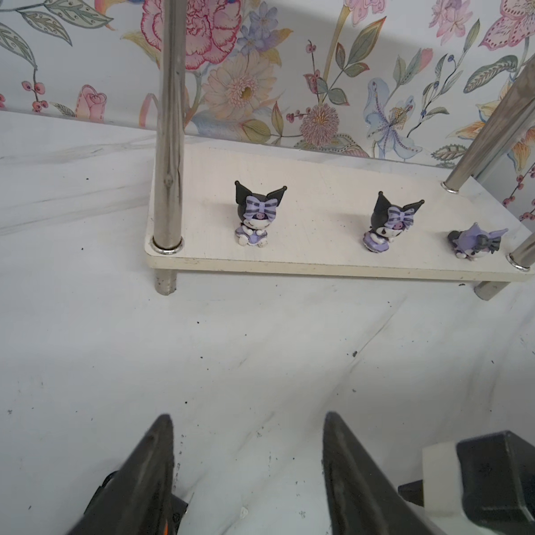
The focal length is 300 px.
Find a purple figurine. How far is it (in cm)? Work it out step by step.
Position in the image: (392, 220)
Edges: (371, 216), (407, 229)
Size in the image = √((407 - 371)² + (229 - 216)²) = 38 px
Actual size ≈ 3.9 cm
Depth = focal length × actual size / size in the image = 300 × 3.9 / 38 = 30.8 cm
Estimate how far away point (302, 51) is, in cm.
55.6
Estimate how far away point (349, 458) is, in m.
0.073
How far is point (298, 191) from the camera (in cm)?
39.9
